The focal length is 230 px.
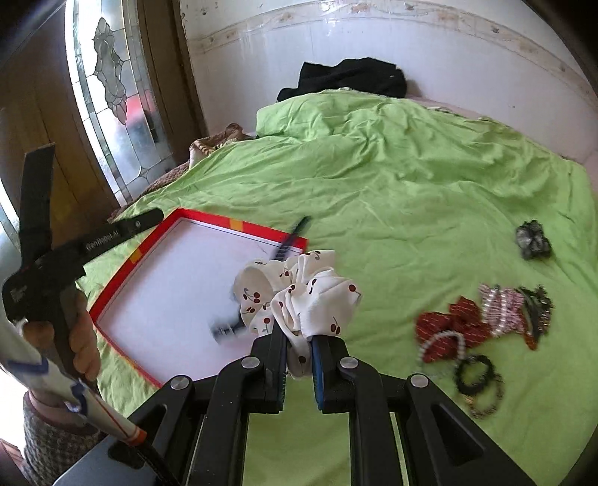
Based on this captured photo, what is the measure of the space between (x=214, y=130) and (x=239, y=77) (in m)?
0.34

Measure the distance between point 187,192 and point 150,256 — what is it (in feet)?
0.73

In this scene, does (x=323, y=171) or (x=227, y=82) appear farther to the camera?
(x=227, y=82)

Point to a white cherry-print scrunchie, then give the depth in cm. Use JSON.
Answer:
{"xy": [310, 295], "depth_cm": 10.9}

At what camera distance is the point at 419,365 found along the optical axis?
0.21m

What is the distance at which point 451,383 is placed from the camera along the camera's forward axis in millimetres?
187

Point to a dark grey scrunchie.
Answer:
(533, 239)

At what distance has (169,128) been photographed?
0.84m

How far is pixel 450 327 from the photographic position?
21.1 centimetres

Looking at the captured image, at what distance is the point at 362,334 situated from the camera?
0.811 feet

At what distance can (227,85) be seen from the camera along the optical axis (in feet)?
2.81

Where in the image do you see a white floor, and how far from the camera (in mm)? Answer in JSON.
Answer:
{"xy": [168, 293], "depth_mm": 295}

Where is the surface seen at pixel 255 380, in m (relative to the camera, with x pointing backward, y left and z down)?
(-0.073, 0.014, 0.043)

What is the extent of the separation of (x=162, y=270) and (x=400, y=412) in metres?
0.36

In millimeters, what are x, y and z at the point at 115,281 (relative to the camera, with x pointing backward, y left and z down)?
(-287, 292, 38)

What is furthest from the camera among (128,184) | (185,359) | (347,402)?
(128,184)

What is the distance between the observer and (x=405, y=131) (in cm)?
42.3

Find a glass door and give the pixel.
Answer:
(112, 94)

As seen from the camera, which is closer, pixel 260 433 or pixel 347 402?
pixel 347 402

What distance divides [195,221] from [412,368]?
16.33 inches

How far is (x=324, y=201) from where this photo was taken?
431 mm
